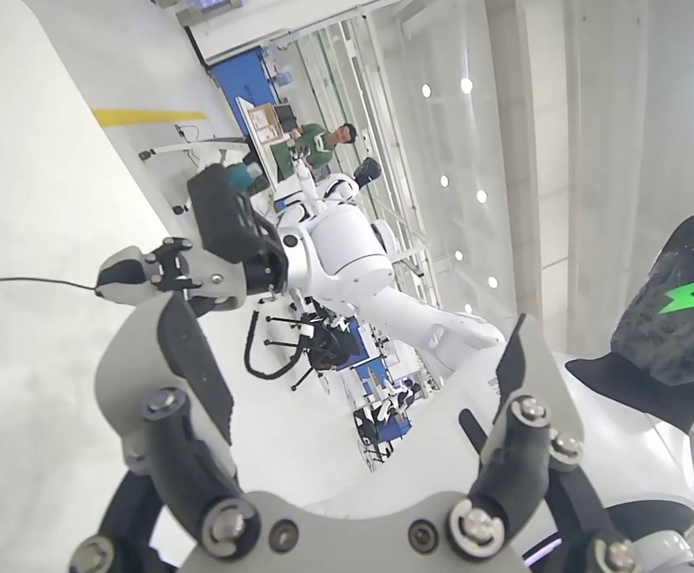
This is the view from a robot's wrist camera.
From this vantage point, how far off is the point at (368, 411)? Round it.
=> 518 centimetres
Is it the point at (116, 124) or the point at (596, 63) that's farther from the camera?
=> The point at (596, 63)
If I'm looking through this camera, how far away is the point at (594, 39)? Round it.
=> 301 centimetres
Answer this for the image: the point at (343, 245) closer to the camera than the point at (132, 64)?
=> Yes
